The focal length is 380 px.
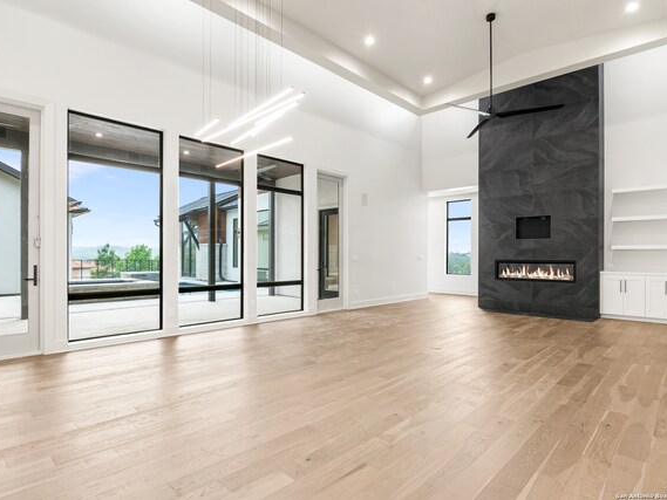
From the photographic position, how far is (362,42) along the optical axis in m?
5.81

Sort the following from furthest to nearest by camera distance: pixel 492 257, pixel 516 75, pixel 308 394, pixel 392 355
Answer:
pixel 492 257 > pixel 516 75 > pixel 392 355 > pixel 308 394

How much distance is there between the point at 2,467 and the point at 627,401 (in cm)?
409

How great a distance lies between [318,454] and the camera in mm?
2102

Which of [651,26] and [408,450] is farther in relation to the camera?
[651,26]

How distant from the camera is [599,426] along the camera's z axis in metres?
2.42

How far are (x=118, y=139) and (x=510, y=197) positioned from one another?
6.85 m

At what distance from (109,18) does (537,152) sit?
716 cm

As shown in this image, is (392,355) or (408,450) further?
(392,355)

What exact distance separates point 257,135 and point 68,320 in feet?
12.5

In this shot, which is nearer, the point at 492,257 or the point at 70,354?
the point at 70,354

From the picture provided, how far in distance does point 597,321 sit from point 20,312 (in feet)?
27.5

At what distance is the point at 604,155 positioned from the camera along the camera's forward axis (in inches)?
274

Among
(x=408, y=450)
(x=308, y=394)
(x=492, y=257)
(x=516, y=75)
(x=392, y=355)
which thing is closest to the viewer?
(x=408, y=450)

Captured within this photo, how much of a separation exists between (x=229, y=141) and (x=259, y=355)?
137 inches

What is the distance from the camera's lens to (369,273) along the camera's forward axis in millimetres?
8469

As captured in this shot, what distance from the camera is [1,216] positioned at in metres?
4.19

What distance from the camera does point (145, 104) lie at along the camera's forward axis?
508 centimetres

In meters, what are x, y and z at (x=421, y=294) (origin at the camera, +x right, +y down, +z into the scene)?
(2.34, 1.18, 9.94)

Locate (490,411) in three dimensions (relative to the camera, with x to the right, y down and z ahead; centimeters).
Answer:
(112, 116, 266)

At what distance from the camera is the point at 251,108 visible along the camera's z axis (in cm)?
620

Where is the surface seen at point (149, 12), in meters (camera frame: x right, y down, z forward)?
(-2.41, -3.12, 4.99)

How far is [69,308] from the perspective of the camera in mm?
4650
